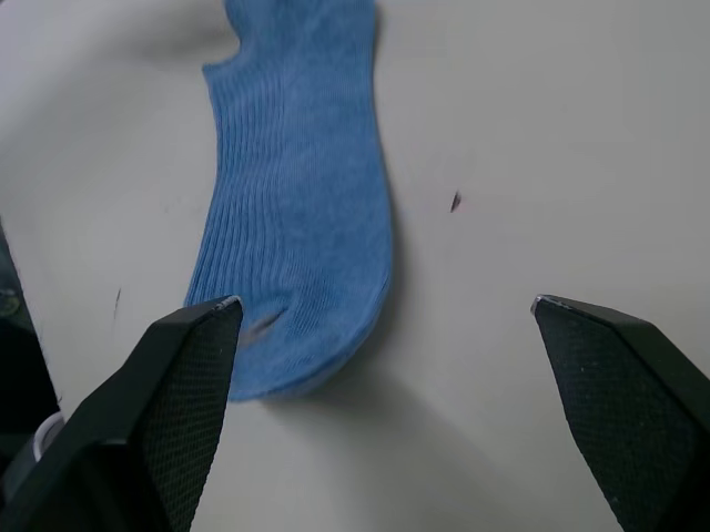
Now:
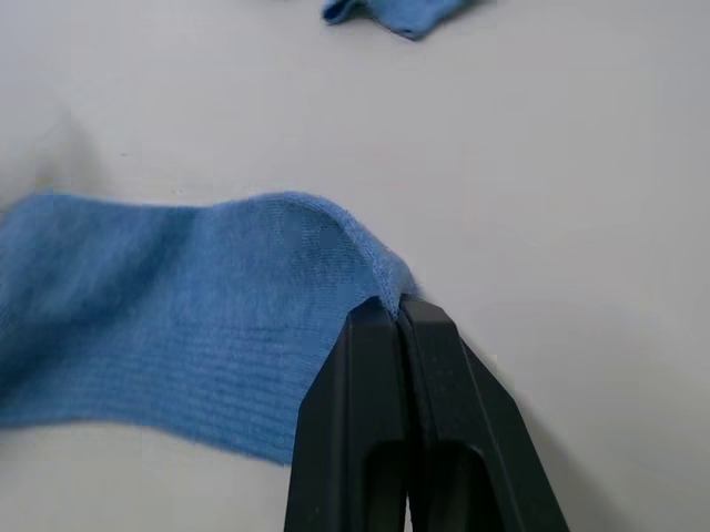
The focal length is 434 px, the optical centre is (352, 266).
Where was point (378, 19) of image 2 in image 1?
out of view
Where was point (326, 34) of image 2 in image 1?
out of view
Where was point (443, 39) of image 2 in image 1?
out of view
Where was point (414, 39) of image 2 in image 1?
out of view
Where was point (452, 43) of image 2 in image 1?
out of view
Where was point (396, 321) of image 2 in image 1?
on the gripper
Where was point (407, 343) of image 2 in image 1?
on the gripper
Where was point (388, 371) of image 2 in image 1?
on the gripper
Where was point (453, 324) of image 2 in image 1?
on the gripper
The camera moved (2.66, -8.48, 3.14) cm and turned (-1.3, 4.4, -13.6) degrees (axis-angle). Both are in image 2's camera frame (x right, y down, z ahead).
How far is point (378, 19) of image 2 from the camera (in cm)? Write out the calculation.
Match in image 1: out of view, so can't triangulate
Depth by eye ~ 21.3 cm
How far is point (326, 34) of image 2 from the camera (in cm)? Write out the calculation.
Match in image 1: out of view, so can't triangulate
Depth by eye ~ 22.0 cm
